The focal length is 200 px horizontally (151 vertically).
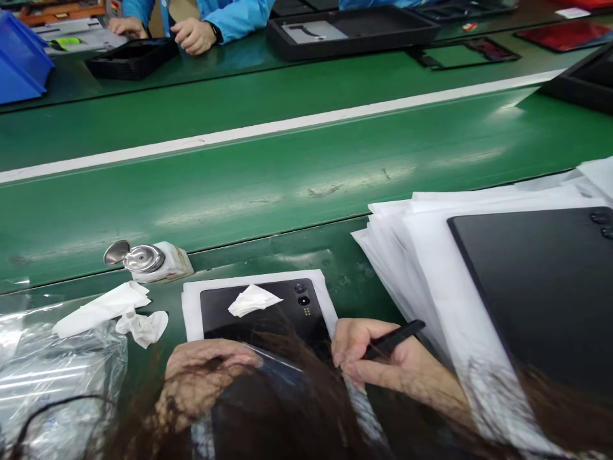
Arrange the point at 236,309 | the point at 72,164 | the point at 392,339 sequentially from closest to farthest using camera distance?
1. the point at 392,339
2. the point at 236,309
3. the point at 72,164

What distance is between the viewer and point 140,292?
0.788 ft

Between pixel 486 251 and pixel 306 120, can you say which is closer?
pixel 486 251

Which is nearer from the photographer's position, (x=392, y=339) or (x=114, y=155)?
(x=392, y=339)

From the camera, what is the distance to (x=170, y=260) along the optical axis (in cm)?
20.1

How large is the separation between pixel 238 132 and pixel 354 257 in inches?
16.12

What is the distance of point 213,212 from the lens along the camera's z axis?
0.330 m

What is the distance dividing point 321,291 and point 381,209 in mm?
171

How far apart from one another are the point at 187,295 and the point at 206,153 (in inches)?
14.26

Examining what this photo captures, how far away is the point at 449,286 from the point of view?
0.252 metres

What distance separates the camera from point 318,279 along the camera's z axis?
31.2 centimetres

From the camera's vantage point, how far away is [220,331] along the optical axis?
246 mm

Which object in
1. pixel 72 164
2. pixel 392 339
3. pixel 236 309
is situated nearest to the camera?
pixel 392 339

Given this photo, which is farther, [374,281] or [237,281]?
[374,281]

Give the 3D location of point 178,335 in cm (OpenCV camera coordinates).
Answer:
(-17.4, 19.6, 24.7)

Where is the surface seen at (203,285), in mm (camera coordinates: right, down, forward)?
(-143, 105, 260)

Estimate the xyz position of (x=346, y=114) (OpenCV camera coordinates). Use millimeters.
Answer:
(84, -351, 505)

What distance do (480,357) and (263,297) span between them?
20.7 centimetres

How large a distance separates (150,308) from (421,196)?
15.94 inches

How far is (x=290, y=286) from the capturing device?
0.954ft

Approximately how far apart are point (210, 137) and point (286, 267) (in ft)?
1.291

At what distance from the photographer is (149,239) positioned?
0.275m

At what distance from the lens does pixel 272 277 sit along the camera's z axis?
0.291 metres
